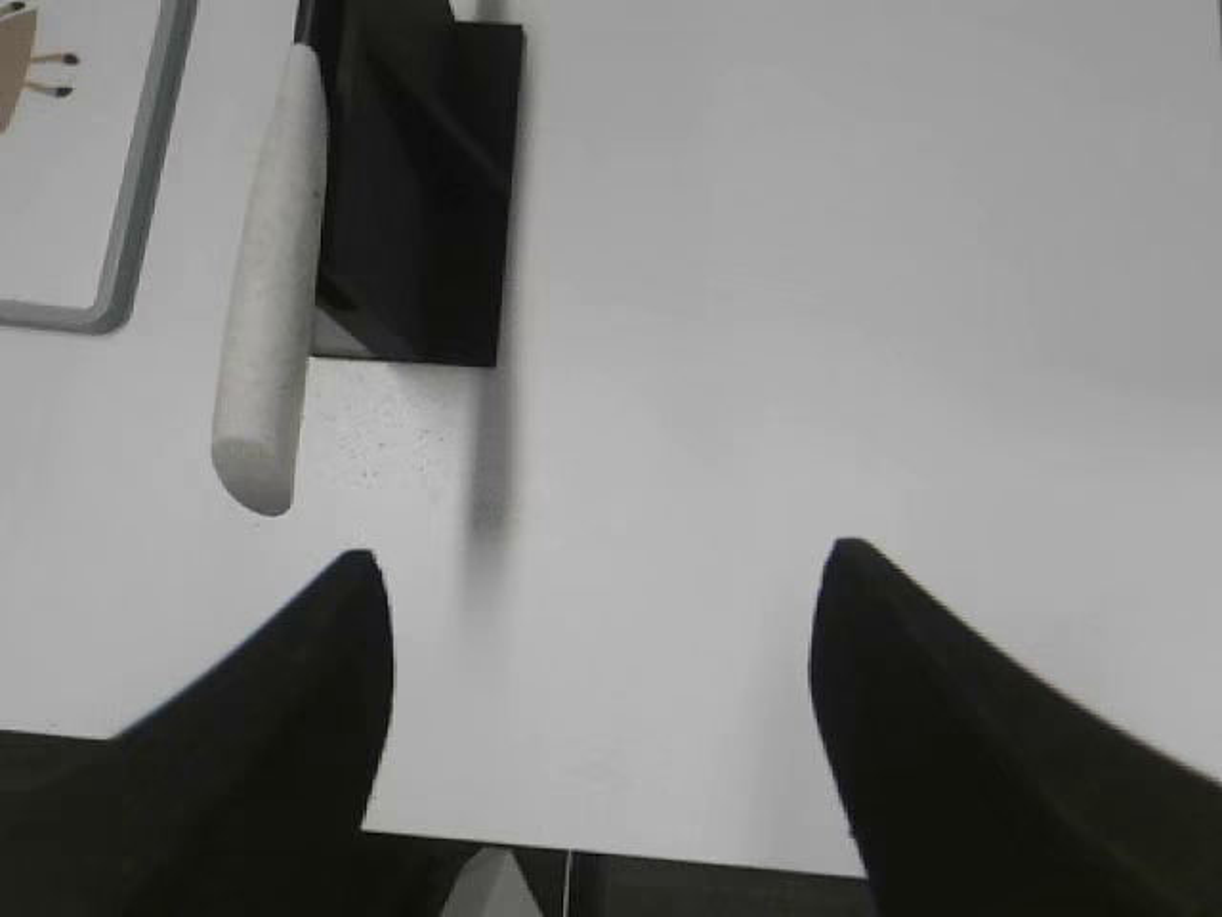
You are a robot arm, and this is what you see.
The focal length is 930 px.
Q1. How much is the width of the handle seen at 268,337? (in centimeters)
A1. roughly 2.0 centimeters

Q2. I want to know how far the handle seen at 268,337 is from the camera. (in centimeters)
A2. roughly 24.4 centimeters

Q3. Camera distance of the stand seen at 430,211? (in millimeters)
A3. roughly 380 millimeters

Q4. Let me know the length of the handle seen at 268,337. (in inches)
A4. roughly 5.2 inches

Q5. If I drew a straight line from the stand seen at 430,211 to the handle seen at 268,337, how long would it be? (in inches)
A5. roughly 5.9 inches

